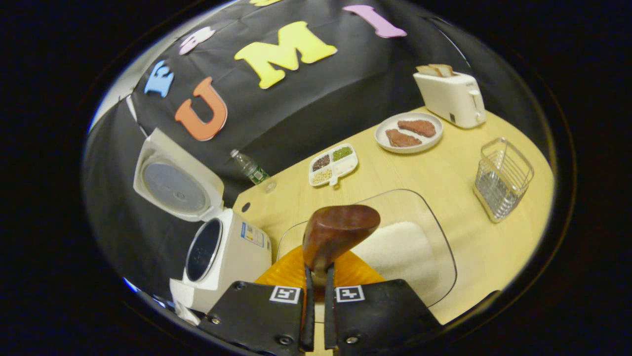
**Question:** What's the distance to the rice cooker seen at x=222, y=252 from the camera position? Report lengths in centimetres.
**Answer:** About 19.9 cm.

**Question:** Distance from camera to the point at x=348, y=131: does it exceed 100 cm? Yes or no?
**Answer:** No.

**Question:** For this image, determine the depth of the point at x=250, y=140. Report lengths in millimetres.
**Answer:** Estimated at 658 mm.

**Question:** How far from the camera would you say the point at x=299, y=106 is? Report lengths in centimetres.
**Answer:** Around 57.9 cm.

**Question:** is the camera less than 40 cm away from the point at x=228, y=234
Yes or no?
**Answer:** Yes.

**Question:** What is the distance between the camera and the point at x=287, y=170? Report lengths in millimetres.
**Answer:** It's 688 mm away.

